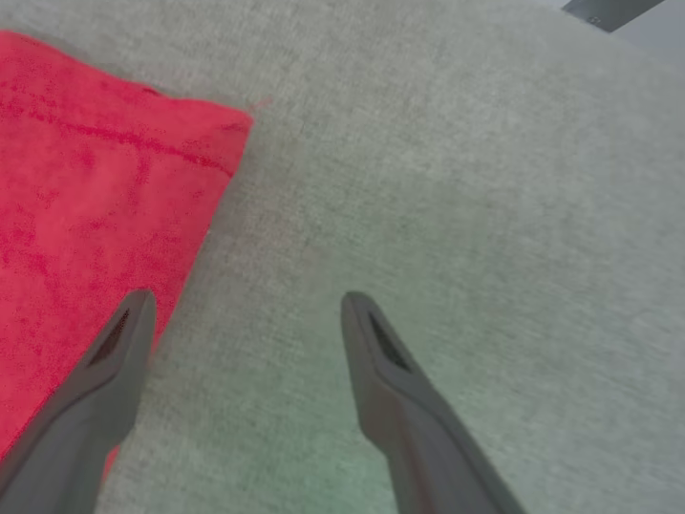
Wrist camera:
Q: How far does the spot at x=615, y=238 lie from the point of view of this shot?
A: Looks like 18.1 centimetres.
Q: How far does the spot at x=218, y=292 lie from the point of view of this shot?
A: Looks like 13.3 centimetres.
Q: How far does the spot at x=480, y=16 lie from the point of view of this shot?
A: Looks like 17.4 centimetres.
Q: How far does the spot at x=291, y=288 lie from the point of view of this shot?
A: Looks like 14.1 centimetres.
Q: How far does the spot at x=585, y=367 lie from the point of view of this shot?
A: Looks like 17.2 centimetres.
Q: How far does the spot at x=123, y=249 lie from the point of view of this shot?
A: Looks like 12.3 centimetres.
